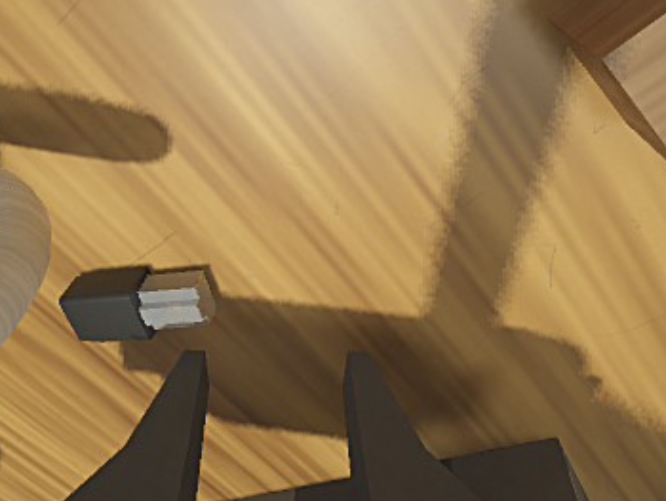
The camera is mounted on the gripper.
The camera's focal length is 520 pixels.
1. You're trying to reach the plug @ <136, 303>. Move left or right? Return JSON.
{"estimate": "left"}
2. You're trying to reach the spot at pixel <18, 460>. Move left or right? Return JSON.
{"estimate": "left"}
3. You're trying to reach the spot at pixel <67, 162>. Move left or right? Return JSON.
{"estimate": "left"}
